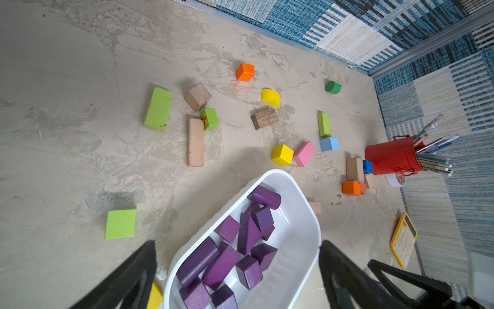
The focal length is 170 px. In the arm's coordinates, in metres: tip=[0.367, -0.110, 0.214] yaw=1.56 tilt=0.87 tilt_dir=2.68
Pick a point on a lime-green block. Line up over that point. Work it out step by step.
Lime-green block: pixel (121, 221)
Going straight down, the gripper lands at: (179, 220)
Error right in the picture ≈ -0.071 m
Error up in the picture ≈ 0.003 m
Picture right, in the arm's axes = (cos(yaw), sin(yaw)) = (cos(1.56), sin(1.56)) = (0.011, 1.000)
Picture up, in the arm's axes = (-sin(yaw), cos(yaw)) = (-1.000, 0.011)
Move = error right × picture right + error up × picture up = -0.071 × (0.011, 1.000) + 0.003 × (-1.000, 0.011) = (-0.004, -0.071) m
New position = tip + move = (0.367, -0.110) + (-0.004, -0.071) = (0.363, -0.181) m
Distance to move = √((-0.004)² + (-0.071)²) = 0.071 m
Lined up already (within 0.02 m)? 0.071 ≥ 0.02, so no
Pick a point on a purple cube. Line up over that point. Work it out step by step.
Purple cube: pixel (227, 230)
Going straight down, the gripper lands at: (179, 220)
Error right in the picture ≈ 0.065 m
Error up in the picture ≈ -0.013 m
Picture right, in the arm's axes = (cos(yaw), sin(yaw)) = (cos(1.56), sin(1.56)) = (0.011, 1.000)
Picture up, in the arm's axes = (-sin(yaw), cos(yaw)) = (-1.000, 0.011)
Move = error right × picture right + error up × picture up = 0.065 × (0.011, 1.000) + (-0.013) × (-1.000, 0.011) = (0.014, 0.065) m
New position = tip + move = (0.367, -0.110) + (0.014, 0.065) = (0.381, -0.045) m
Distance to move = √(0.014² + 0.065²) = 0.066 m
Lined up already (within 0.02 m)? 0.066 ≥ 0.02, so no
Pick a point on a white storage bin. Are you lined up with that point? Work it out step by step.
White storage bin: pixel (296, 236)
Going straight down, the gripper lands at: (179, 220)
Error right in the picture ≈ 0.215 m
Error up in the picture ≈ -0.035 m
Picture right, in the arm's axes = (cos(yaw), sin(yaw)) = (cos(1.56), sin(1.56)) = (0.011, 1.000)
Picture up, in the arm's axes = (-sin(yaw), cos(yaw)) = (-1.000, 0.011)
Move = error right × picture right + error up × picture up = 0.215 × (0.011, 1.000) + (-0.035) × (-1.000, 0.011) = (0.037, 0.215) m
New position = tip + move = (0.367, -0.110) + (0.037, 0.215) = (0.404, 0.105) m
Distance to move = √(0.037² + 0.215²) = 0.218 m
Lined up (within 0.02 m)? 0.218 ≥ 0.02, so no
